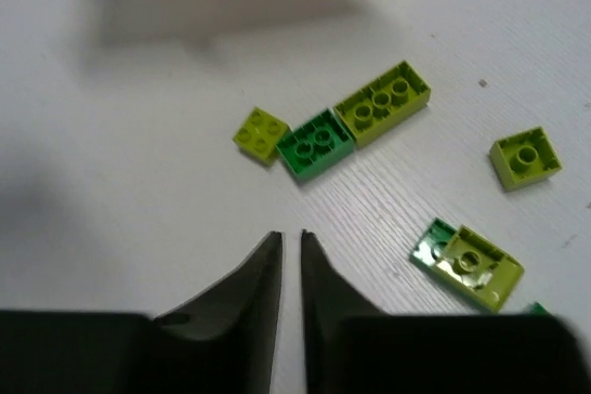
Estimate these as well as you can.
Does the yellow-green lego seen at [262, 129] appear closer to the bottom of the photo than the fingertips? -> no
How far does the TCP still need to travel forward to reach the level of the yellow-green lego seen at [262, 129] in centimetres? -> 15.4
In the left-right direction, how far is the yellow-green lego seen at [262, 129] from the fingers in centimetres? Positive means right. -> -3.0
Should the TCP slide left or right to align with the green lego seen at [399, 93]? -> right
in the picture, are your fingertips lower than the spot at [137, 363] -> no
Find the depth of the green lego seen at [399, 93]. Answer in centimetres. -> 30.2
